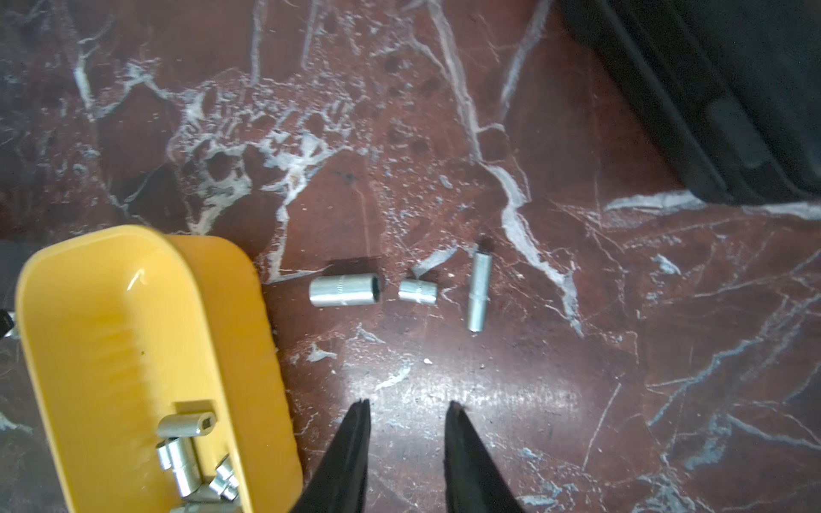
Is the box at pixel column 111, row 332 positioned on the left of my jaws?
Answer:
yep
The gripper stays where it is. In which sideways direction in the picture should the flat black case at pixel column 711, row 89 be moved to line up with it?
Answer:
left
If the box at pixel column 111, row 332 were slid to the flat black case at pixel column 711, row 89, which way would it move in the image, down or up?
Answer:
up
